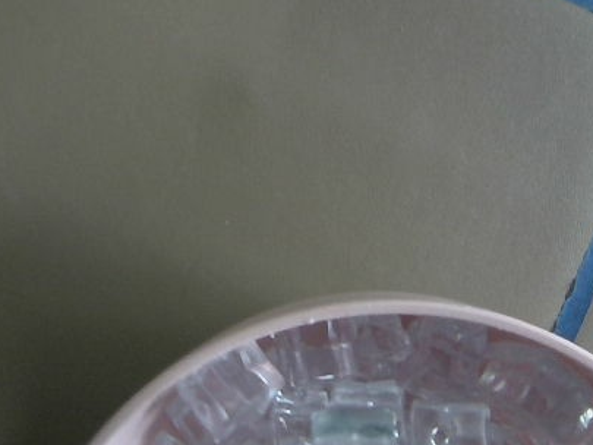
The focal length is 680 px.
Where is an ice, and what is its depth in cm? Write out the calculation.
Location: (450, 429)
Edge pixels: (409, 440), (486, 440)
Size in the image = 486 - 409 = 77 px
Physical size ~ 2.5 cm
Depth = focal length * physical size / size in the image = 680 * 2.5 / 77 = 22.1 cm
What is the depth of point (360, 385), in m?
0.22
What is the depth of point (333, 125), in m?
0.27
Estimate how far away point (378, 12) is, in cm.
27.2
